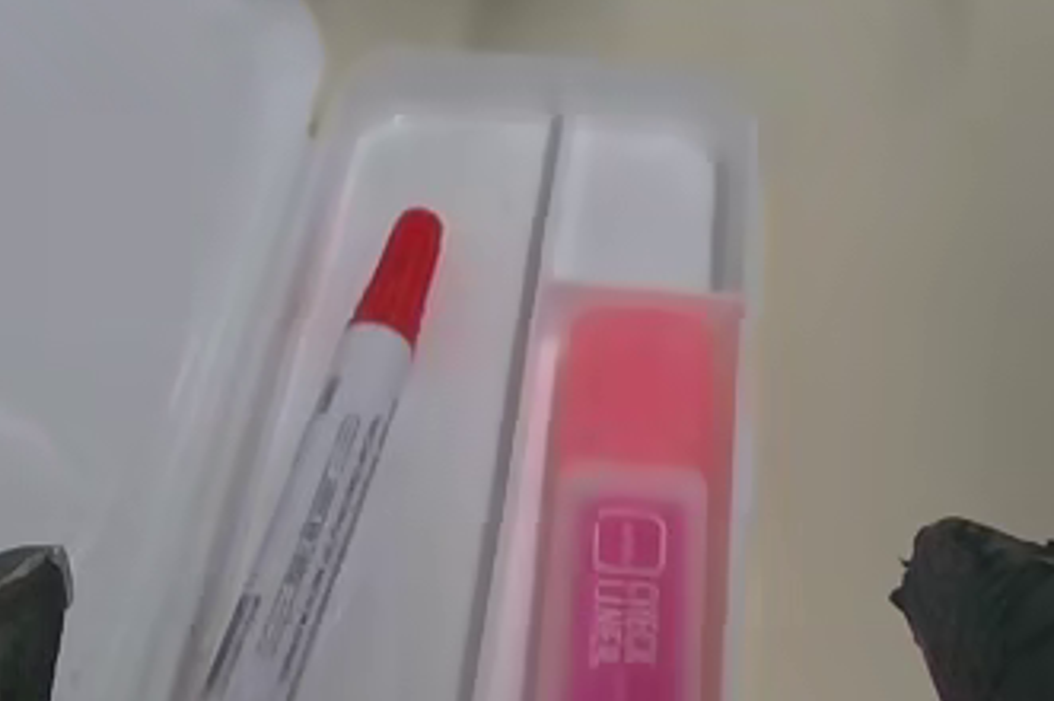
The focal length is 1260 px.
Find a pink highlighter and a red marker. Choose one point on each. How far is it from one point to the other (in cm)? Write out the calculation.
Pink highlighter: pixel (625, 664), depth ≈ 19.4 cm
Red marker: pixel (256, 670), depth ≈ 20.0 cm
Offset in the image plane ≈ 5.8 cm
Depth offset = 20.0 − 19.4 = 0.6 cm
Straight-line distance = √(offset in the image plane² + depth offset²) = √(5.8² + 0.6²) = 5.8 cm
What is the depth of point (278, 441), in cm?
22.7
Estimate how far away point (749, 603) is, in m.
0.214
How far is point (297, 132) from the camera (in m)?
0.260
